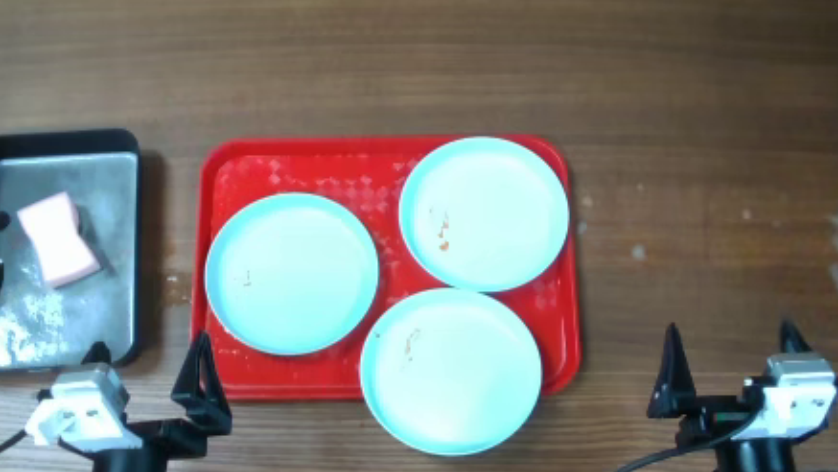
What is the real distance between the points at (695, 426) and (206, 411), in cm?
38.8
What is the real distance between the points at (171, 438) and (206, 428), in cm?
4.6
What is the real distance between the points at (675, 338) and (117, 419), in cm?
46.1
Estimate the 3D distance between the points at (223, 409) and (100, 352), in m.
0.13
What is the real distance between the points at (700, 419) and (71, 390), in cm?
51.1
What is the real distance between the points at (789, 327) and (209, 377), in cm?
49.0
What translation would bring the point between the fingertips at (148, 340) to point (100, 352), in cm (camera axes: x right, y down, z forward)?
-4.6, 1.0, 1.1
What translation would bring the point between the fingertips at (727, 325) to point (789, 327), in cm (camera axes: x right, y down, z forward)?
4.8, 0.2, -1.1
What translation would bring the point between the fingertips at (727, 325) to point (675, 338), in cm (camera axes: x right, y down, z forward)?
-5.1, 1.1, -2.0
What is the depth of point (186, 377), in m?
0.70
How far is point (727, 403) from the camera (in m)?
0.69
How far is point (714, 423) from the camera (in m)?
0.68
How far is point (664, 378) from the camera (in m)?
0.74
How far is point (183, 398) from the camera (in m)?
0.69
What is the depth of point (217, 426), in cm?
72.8
